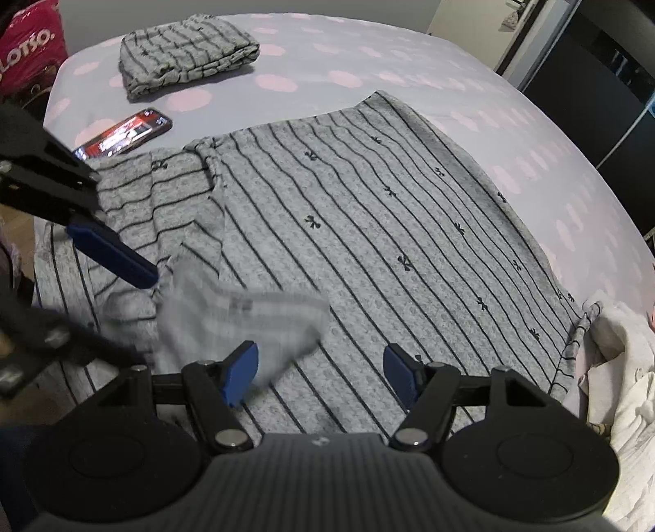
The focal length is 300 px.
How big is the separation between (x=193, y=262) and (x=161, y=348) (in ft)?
0.26

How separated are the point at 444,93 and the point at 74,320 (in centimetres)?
82.9

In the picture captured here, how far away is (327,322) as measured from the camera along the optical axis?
0.26 metres

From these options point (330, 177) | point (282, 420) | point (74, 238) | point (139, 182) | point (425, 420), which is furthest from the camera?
point (330, 177)

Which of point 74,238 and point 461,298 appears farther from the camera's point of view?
point 461,298

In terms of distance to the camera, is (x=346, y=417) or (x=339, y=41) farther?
(x=339, y=41)

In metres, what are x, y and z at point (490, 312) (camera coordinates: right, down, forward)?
(0.195, 0.044, 0.316)

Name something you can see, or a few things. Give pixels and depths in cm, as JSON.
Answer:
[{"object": "lit phone", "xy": [127, 133], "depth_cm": 30.8}, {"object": "dotted bed sheet", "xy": [369, 50], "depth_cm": 66.0}, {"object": "folded grey striped garment", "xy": [188, 52], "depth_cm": 37.1}]

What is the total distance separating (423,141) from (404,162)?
6.8 centimetres

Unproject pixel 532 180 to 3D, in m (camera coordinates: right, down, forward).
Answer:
(0.457, -0.204, 0.530)

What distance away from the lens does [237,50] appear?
0.40m

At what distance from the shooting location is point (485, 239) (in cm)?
37.5

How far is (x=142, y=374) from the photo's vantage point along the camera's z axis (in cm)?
7.8

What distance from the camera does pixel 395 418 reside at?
0.23 meters

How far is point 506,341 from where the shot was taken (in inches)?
11.90

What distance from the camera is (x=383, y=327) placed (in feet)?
0.89

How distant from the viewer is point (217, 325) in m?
0.23

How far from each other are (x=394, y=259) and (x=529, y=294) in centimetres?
21.8
